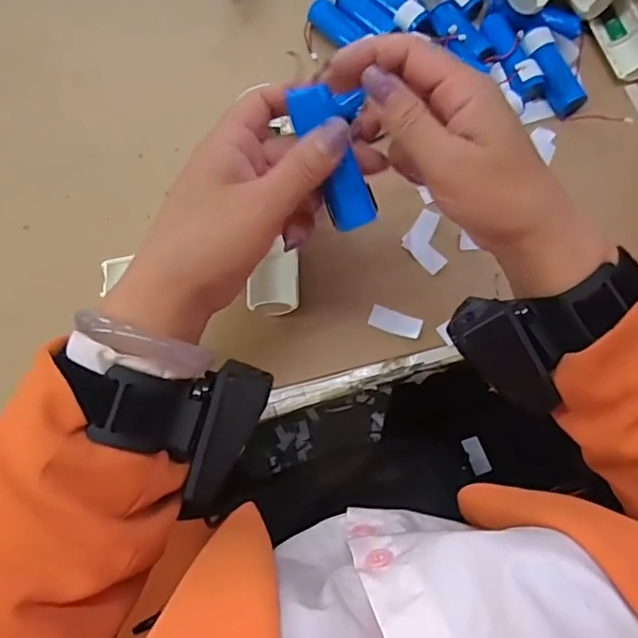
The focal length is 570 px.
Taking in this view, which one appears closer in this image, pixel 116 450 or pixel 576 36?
pixel 116 450

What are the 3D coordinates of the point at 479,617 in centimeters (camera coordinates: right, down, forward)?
(6.0, 11.2, 21.7)

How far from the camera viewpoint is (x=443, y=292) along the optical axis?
39.9cm

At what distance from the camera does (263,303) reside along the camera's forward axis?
363 millimetres

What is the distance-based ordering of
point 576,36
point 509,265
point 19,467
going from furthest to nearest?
point 576,36, point 509,265, point 19,467

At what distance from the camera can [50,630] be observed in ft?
0.81

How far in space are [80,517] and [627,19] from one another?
20.48 inches

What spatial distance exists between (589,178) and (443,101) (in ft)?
0.70

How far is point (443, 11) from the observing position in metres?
0.44

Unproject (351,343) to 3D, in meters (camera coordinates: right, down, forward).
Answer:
(0.022, 0.016, 0.387)

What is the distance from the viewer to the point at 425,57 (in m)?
0.27

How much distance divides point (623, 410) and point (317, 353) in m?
0.18

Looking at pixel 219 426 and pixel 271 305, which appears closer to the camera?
pixel 219 426

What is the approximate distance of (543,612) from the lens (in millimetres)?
203

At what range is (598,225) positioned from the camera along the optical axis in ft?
1.39

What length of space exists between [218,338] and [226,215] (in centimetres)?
13.1

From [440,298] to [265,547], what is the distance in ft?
0.67

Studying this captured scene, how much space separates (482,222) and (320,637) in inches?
7.49

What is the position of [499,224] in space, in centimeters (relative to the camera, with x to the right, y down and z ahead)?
(8.5, -4.5, 26.9)

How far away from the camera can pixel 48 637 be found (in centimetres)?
24.5

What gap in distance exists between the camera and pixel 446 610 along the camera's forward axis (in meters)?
0.23

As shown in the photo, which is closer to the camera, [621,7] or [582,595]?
[582,595]

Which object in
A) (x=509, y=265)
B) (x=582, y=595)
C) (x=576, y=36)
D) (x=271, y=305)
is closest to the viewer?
(x=582, y=595)
